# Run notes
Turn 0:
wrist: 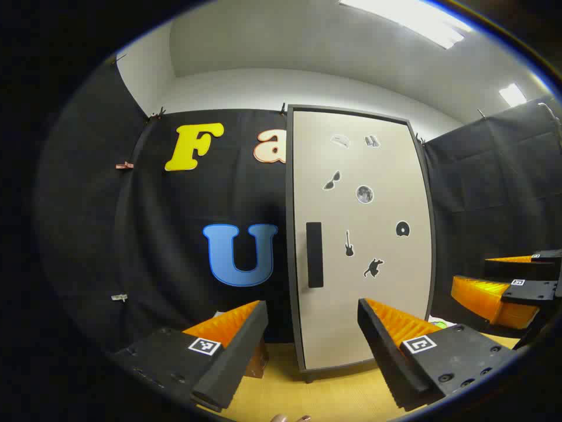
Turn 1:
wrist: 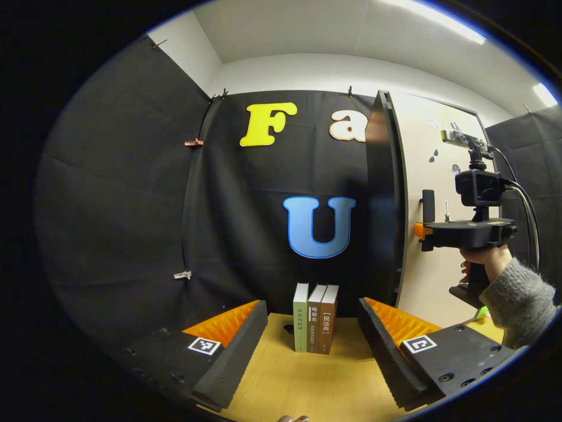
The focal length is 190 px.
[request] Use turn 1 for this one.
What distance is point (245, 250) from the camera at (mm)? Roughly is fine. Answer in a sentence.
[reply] The camera sees point (245, 250) at a depth of 853 mm.
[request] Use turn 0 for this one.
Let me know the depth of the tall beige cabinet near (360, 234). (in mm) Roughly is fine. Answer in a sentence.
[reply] The tall beige cabinet near (360, 234) sits 376 mm from the camera.
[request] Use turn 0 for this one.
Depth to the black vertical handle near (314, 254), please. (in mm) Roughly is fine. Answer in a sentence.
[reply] The z-distance from the camera to the black vertical handle near (314, 254) is 343 mm.
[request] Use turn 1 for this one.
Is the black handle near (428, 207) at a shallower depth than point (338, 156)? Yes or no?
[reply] yes
